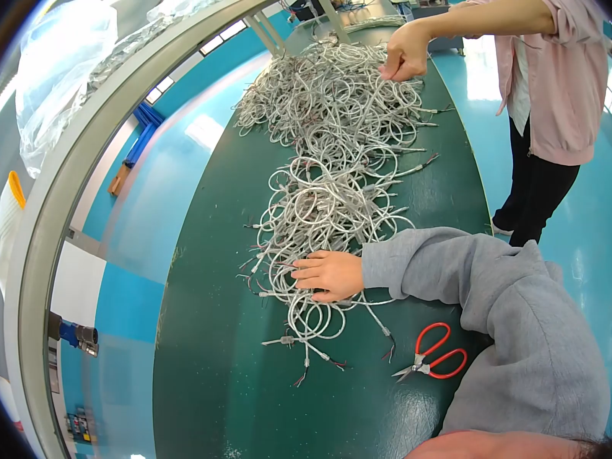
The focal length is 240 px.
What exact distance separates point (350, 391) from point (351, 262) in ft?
0.785

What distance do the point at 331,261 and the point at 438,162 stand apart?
323mm

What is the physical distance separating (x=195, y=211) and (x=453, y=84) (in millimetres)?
1890

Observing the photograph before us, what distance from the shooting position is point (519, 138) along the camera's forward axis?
44.8 cm

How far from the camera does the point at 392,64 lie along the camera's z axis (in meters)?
0.257

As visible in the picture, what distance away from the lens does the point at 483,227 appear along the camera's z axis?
344mm

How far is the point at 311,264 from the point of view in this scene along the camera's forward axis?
42.5 centimetres

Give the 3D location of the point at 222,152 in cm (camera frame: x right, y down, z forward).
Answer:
(-38.0, -34.7, 96.9)

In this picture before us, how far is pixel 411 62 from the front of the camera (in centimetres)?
23.1

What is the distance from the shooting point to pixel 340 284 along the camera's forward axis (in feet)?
1.255

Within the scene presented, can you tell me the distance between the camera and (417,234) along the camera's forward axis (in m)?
0.338

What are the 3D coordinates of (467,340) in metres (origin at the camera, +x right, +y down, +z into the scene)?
(0.257, 0.178, 0.281)

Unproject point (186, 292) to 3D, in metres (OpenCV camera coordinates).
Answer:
(-0.399, 0.201, 0.683)

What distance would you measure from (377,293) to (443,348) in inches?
6.20

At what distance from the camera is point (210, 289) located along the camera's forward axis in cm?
62.4

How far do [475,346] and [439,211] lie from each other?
0.260 m

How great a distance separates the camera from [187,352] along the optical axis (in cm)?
57.0

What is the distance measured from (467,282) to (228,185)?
0.771 m
